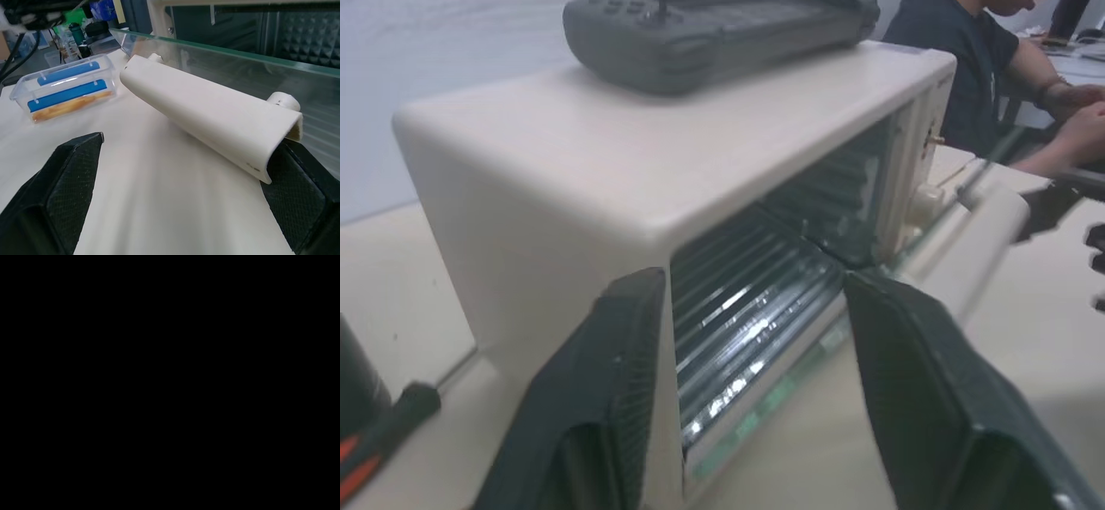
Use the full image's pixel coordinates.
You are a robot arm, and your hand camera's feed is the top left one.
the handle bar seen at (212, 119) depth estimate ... 10 centimetres.
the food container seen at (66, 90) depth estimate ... 38 centimetres.
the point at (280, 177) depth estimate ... 7 centimetres.
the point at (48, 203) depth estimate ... 6 centimetres.
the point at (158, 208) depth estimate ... 20 centimetres.
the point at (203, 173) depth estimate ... 23 centimetres.
